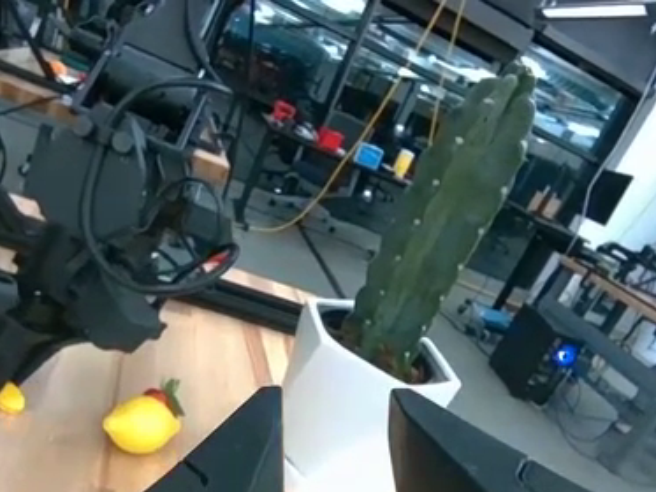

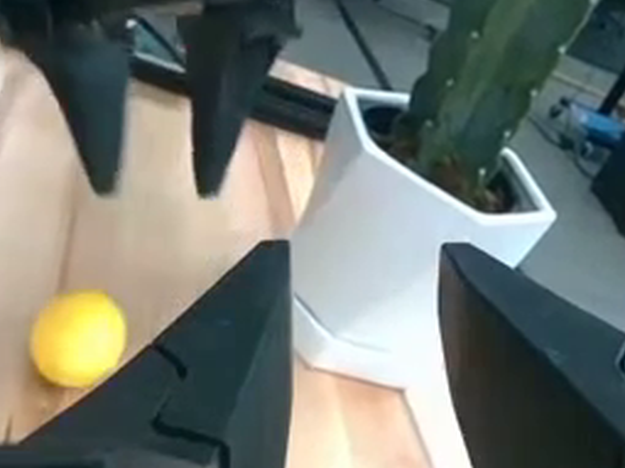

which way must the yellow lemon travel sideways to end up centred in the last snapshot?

Right

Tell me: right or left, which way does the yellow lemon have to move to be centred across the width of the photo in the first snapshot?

Right

